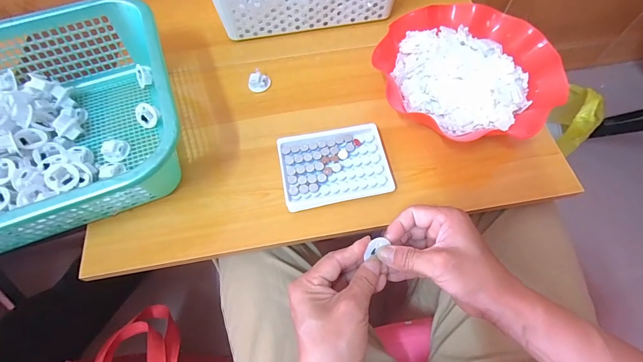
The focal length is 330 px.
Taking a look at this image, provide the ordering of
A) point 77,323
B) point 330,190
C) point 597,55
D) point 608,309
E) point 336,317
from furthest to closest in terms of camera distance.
point 597,55
point 608,309
point 77,323
point 330,190
point 336,317

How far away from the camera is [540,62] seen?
1.422 feet

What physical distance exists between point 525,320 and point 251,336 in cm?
28.1

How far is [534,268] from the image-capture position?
39.9 centimetres

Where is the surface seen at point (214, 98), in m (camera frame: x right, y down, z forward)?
(-0.158, -0.122, 0.484)

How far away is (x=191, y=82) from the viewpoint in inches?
19.70

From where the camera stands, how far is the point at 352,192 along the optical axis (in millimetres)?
396

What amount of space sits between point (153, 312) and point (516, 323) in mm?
576

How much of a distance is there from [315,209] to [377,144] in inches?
4.55

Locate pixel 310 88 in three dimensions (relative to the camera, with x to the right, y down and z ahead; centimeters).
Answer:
(-1.6, -13.7, 48.6)

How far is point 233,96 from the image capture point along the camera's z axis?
0.48 m

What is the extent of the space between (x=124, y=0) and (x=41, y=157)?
0.744 ft

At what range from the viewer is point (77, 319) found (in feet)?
2.22

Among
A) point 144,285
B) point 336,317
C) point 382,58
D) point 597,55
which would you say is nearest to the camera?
point 336,317

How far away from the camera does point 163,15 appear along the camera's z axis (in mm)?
562

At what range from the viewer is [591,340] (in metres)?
0.26

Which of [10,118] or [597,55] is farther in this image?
[597,55]

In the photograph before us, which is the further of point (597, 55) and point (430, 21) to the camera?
point (597, 55)

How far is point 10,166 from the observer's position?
0.39 meters

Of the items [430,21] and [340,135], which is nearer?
[340,135]

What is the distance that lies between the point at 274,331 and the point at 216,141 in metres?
0.25

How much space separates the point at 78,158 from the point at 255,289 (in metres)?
0.28

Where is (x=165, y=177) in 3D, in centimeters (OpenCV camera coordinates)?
(-18.9, -0.4, 39.8)
